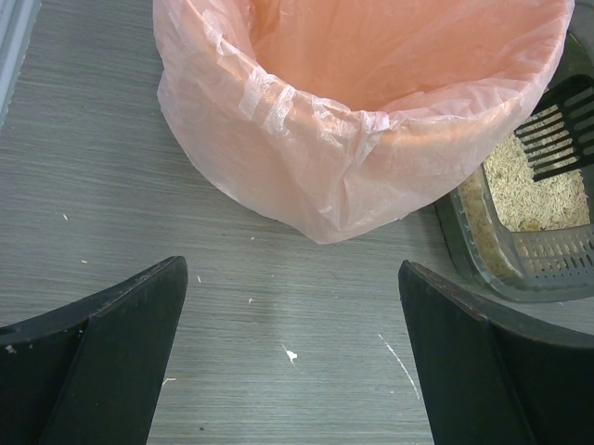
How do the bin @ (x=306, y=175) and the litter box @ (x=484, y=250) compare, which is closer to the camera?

the bin

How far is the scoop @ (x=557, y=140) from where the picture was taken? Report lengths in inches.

approximately 19 inches

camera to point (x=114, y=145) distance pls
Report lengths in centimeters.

approximately 39 centimeters

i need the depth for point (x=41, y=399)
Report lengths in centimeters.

approximately 7 centimeters

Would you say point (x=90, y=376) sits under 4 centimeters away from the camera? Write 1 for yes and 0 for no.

0

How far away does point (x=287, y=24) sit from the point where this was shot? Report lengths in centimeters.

approximately 33 centimeters

